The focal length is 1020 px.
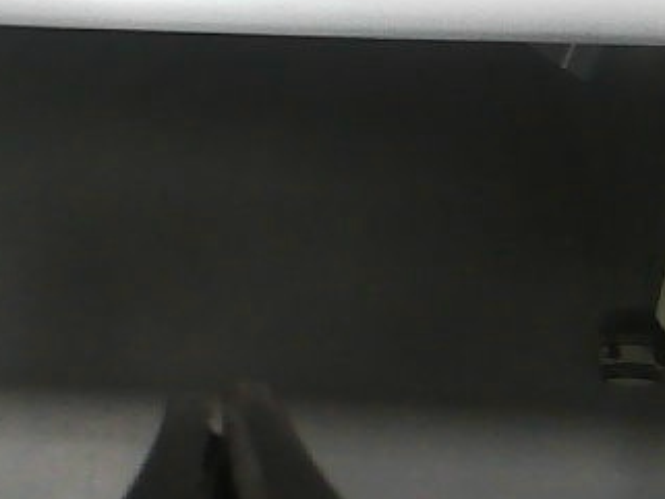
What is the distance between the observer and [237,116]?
3.721 feet

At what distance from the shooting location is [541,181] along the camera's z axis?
1146 millimetres

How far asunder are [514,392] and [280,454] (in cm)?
101.5

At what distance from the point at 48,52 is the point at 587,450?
0.717 m

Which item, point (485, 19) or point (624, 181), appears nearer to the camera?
point (485, 19)

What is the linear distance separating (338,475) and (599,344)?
30.3 cm

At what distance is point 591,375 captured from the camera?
1096 mm

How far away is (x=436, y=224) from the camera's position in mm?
1125

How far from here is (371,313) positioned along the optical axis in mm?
1095

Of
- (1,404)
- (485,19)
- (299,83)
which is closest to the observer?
(485,19)

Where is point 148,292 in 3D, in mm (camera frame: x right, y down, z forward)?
(-196, 47, 1078)

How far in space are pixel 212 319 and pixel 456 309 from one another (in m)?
0.257

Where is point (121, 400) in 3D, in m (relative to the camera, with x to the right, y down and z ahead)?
(-0.218, 0.157, 1.049)

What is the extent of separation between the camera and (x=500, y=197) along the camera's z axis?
3.734 ft

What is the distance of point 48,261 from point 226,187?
0.210 meters

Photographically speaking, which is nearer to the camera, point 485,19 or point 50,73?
point 485,19

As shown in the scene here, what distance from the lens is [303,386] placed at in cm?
106.9

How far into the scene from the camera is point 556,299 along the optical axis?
1114 mm

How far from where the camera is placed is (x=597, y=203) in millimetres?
1145

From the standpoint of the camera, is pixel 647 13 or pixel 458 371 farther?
pixel 458 371

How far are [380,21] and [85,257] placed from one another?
76.4cm

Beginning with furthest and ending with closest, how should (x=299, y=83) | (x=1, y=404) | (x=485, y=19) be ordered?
(x=299, y=83) → (x=1, y=404) → (x=485, y=19)

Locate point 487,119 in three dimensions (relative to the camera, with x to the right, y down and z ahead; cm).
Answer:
(17.1, -14.6, 115.9)
